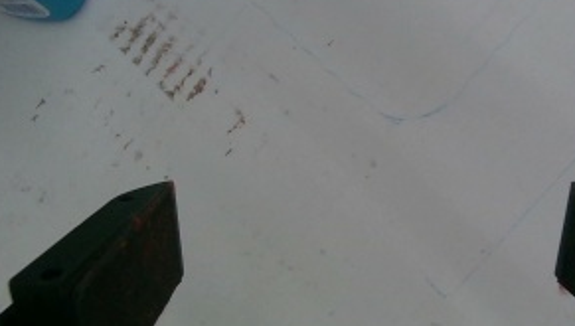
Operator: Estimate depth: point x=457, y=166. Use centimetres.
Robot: 23.4 cm
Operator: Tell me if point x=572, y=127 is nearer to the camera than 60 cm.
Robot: yes
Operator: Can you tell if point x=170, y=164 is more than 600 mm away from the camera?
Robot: no
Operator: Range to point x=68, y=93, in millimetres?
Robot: 280 mm
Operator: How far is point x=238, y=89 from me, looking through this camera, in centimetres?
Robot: 26.4 cm
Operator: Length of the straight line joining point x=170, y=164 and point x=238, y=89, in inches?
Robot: 2.4 in
